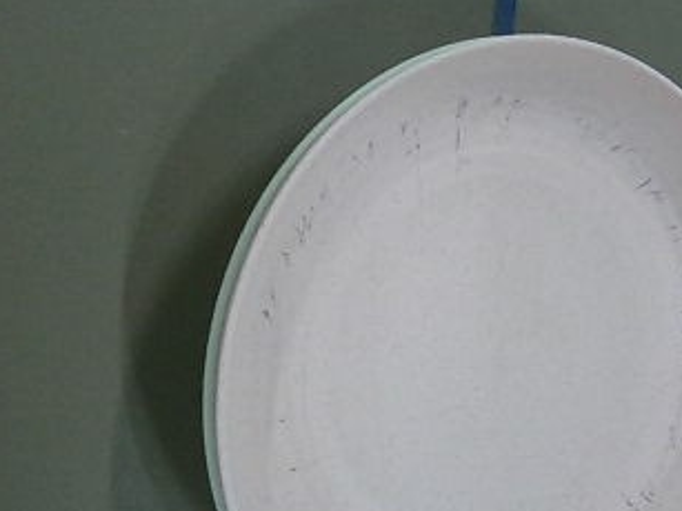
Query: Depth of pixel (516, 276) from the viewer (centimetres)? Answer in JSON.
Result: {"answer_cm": 37.4}
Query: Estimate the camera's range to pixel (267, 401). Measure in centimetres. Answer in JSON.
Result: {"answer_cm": 33.5}
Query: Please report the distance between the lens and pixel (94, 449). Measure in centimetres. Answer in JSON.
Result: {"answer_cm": 32.4}
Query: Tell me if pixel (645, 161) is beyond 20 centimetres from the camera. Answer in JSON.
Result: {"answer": true}
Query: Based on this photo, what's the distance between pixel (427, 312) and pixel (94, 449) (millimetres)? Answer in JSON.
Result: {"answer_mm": 118}
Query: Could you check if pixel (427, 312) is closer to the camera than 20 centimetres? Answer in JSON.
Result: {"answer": false}
